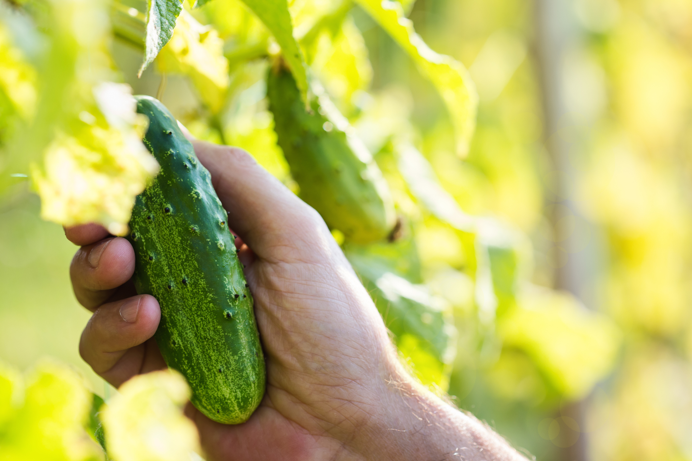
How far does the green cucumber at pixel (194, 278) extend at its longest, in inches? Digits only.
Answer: 5
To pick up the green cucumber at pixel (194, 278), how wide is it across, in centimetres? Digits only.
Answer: 4
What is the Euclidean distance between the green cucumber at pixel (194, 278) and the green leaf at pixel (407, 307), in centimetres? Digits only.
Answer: 13
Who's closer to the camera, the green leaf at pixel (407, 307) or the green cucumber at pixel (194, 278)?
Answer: green cucumber
